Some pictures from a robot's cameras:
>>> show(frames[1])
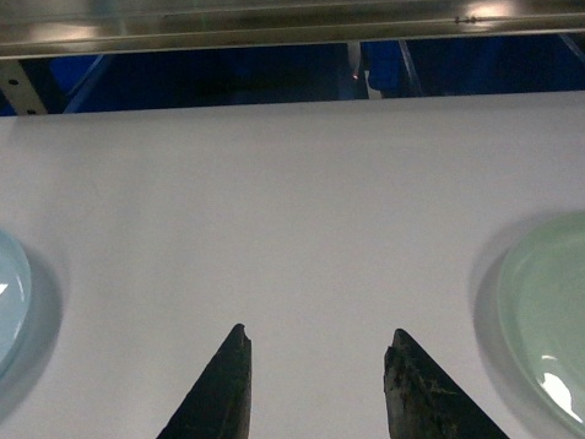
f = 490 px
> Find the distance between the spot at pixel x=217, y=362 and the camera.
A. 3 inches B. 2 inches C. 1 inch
A
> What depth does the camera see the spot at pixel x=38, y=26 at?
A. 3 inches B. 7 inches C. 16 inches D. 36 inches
C
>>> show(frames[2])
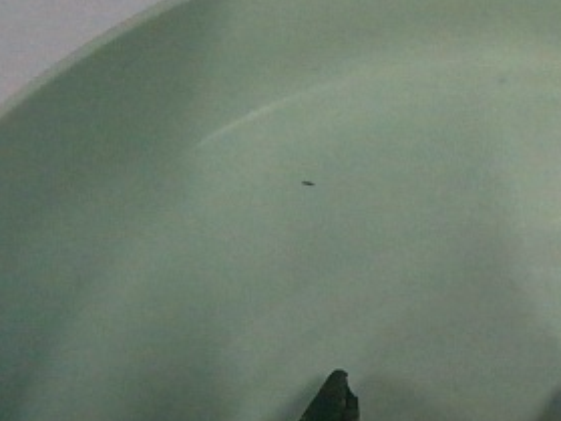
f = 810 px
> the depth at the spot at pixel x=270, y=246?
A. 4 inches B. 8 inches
A
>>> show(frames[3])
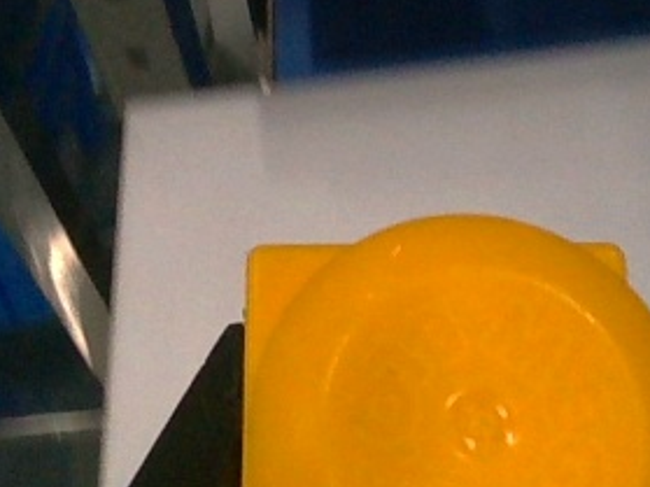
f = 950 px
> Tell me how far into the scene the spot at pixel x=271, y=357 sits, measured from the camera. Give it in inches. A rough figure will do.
3 inches
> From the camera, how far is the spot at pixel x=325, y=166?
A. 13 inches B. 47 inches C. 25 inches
A
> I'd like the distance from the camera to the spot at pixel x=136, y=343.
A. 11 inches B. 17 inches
A
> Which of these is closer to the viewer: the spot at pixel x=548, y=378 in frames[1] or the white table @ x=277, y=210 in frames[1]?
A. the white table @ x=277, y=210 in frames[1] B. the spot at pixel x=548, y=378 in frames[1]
B
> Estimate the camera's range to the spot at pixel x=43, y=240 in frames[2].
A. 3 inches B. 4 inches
B
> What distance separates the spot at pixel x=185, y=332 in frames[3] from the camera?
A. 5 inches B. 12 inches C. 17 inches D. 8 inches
B
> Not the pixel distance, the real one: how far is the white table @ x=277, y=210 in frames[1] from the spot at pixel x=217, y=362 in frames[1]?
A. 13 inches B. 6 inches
A
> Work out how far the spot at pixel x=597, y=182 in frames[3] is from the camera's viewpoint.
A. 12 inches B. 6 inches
A
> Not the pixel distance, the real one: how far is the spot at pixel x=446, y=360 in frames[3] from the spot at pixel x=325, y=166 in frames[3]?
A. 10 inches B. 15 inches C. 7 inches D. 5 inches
A
